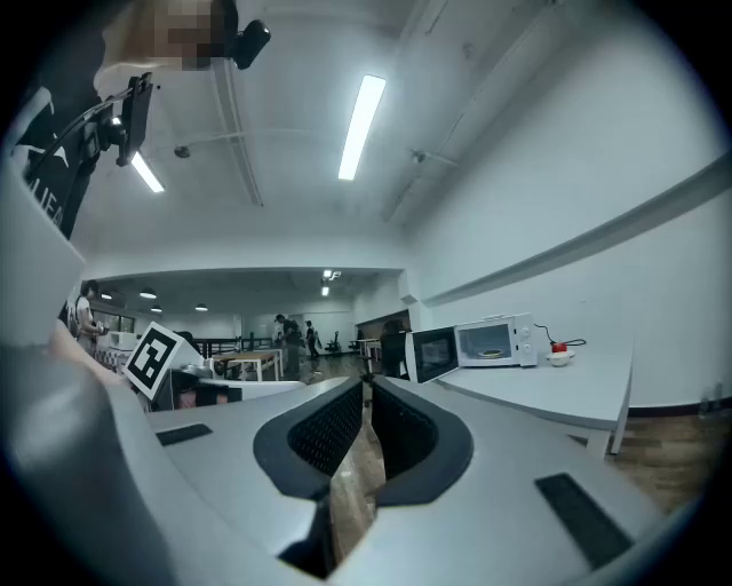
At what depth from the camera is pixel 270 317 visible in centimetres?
417.3

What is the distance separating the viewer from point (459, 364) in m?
0.877

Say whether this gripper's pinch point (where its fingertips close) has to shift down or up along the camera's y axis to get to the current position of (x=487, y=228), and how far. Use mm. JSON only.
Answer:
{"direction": "up", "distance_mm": 780}

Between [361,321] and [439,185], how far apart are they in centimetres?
371.2

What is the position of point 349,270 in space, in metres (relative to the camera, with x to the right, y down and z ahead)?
(-0.303, -0.387, 3.061)

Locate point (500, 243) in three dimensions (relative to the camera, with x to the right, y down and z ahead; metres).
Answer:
(1.421, -0.522, 1.531)

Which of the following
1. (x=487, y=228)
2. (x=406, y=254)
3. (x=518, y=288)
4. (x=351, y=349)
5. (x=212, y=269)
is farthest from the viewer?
(x=351, y=349)

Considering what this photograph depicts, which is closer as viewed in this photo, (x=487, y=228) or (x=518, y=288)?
(x=518, y=288)

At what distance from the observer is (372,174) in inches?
90.80

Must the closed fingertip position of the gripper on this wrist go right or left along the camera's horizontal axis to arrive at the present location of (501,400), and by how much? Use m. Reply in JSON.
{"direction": "right", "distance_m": 0.443}

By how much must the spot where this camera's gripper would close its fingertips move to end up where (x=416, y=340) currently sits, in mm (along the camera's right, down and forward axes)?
(236, 165, 645)

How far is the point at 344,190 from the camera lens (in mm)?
2614

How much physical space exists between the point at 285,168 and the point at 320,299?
3.277 meters

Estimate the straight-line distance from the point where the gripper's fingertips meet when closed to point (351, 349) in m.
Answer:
4.737

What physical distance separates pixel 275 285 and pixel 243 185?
2716mm

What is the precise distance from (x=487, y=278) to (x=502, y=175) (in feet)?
3.839

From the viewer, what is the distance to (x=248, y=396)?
0.115 meters

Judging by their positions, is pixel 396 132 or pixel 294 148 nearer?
pixel 396 132

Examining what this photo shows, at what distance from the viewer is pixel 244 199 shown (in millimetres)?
2502

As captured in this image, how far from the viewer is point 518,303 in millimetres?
1469

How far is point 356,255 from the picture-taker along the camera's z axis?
2983mm

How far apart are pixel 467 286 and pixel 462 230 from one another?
2.440 ft

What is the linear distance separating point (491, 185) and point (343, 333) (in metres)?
4.403

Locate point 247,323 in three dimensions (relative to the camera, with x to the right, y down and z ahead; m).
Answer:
(-3.090, 0.807, 3.956)

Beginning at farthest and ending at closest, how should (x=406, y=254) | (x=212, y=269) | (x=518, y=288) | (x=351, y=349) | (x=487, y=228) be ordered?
(x=351, y=349) > (x=406, y=254) > (x=212, y=269) > (x=487, y=228) > (x=518, y=288)

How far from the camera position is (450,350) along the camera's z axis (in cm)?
88.0
